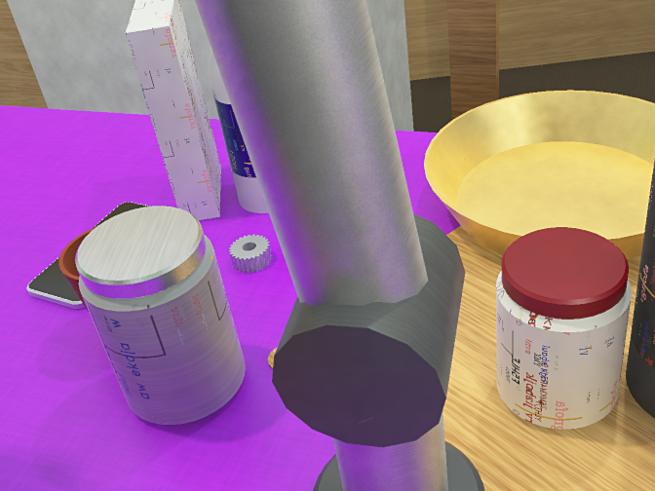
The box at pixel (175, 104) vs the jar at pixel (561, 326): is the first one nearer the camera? no
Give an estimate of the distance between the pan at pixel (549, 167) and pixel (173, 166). roughly 34.7cm
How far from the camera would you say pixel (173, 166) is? roughly 71.4cm
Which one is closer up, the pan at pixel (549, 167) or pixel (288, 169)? pixel (288, 169)
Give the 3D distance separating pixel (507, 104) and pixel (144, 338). roughly 44.1cm
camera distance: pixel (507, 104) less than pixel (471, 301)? no
